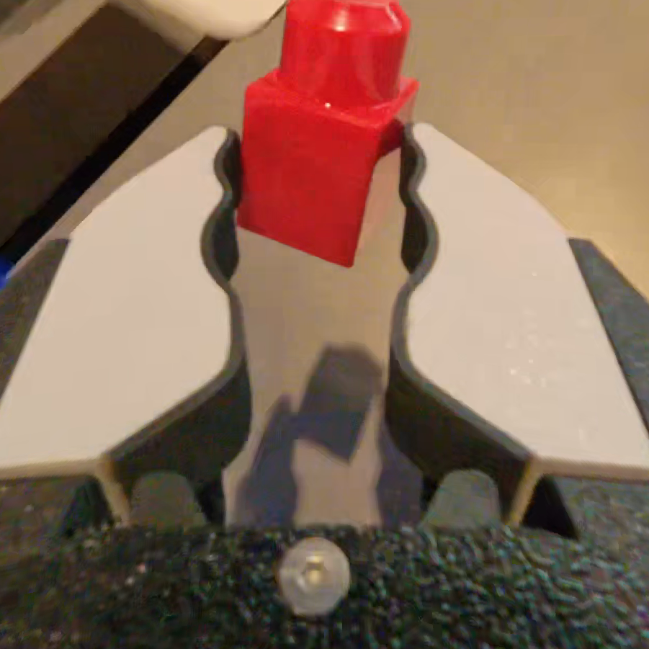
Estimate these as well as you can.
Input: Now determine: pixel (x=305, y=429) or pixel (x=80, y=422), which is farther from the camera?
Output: pixel (x=305, y=429)
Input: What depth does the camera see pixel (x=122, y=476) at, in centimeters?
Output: 6.8 centimeters
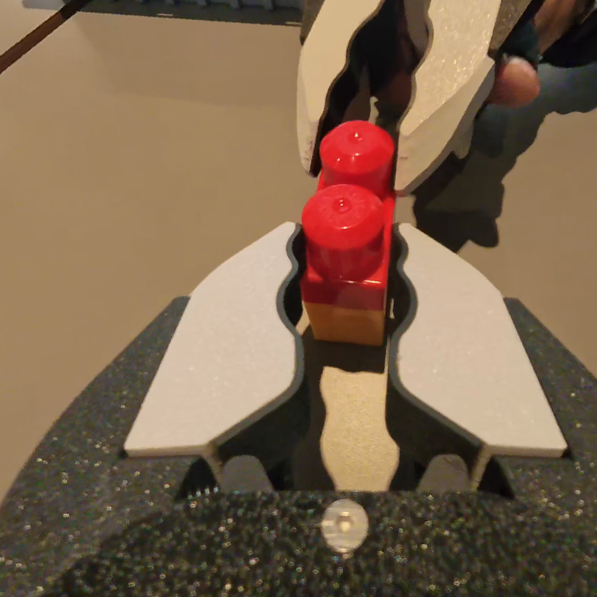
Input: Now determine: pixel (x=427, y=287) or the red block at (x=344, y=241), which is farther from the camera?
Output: the red block at (x=344, y=241)
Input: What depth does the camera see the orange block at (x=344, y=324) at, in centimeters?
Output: 15.6 centimeters
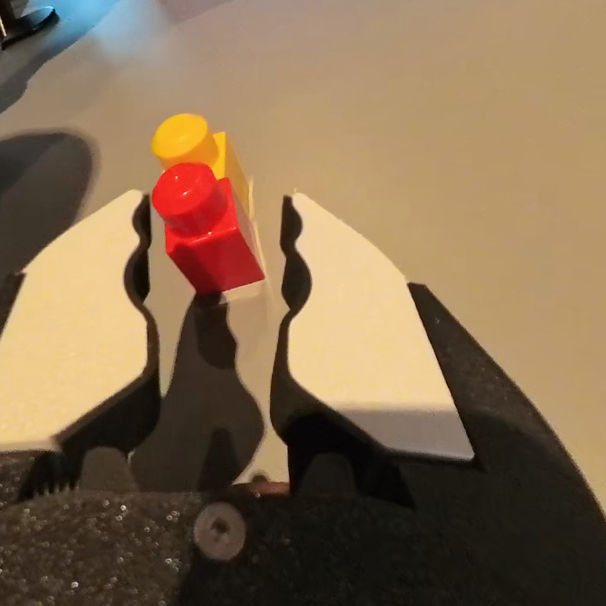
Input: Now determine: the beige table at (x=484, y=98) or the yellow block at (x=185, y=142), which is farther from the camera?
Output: the beige table
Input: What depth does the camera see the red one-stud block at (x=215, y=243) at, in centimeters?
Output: 16.9 centimeters
